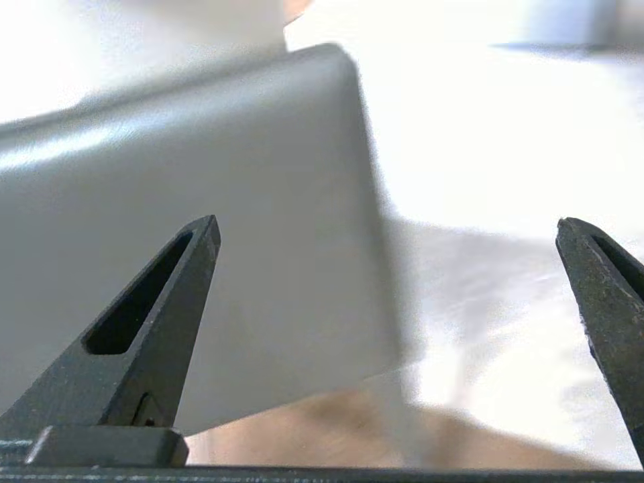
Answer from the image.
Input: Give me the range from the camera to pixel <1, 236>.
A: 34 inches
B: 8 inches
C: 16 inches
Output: B: 8 inches
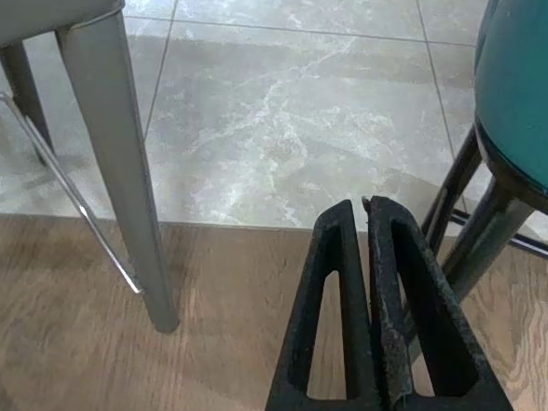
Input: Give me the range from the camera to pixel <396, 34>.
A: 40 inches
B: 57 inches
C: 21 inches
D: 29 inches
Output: B: 57 inches
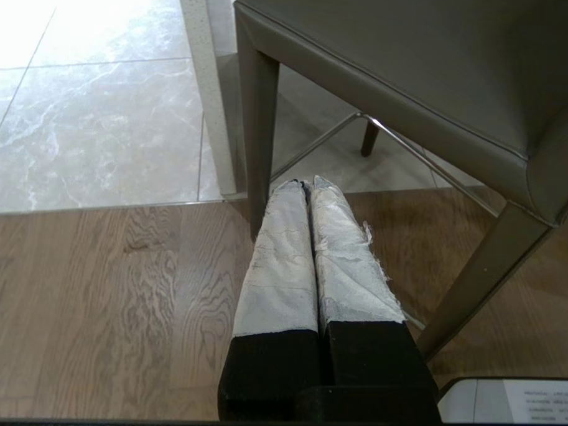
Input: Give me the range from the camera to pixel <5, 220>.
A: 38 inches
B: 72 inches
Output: A: 38 inches
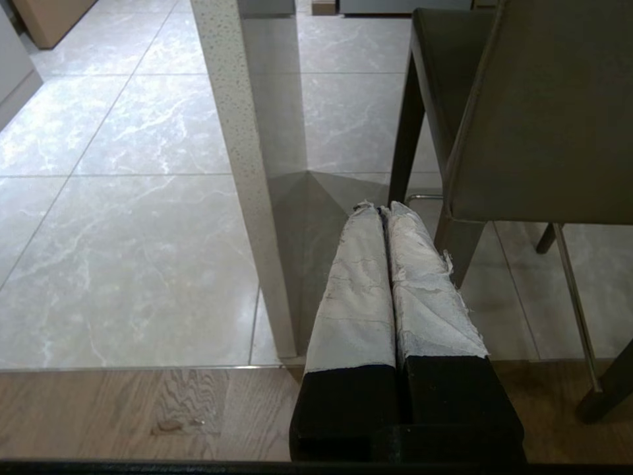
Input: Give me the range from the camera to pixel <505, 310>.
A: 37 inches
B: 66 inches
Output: A: 37 inches
